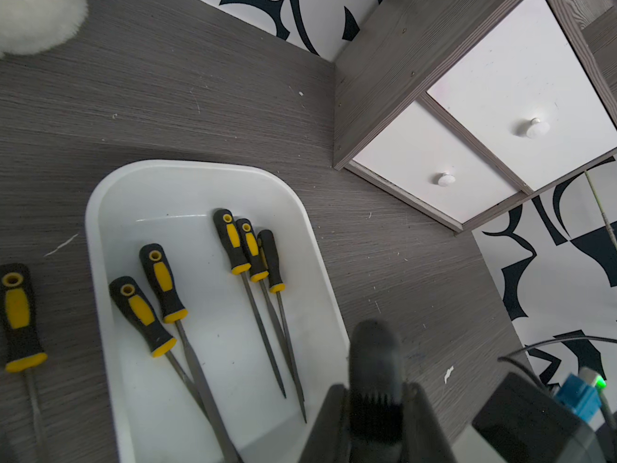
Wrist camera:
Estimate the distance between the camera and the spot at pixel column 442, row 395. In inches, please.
16.0 inches

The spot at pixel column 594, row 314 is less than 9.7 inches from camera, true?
no

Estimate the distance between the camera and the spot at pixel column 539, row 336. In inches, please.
24.6 inches

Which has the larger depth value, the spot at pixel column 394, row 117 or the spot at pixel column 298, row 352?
the spot at pixel column 394, row 117

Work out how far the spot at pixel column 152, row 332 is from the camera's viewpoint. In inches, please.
10.1 inches

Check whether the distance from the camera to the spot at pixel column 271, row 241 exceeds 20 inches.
no

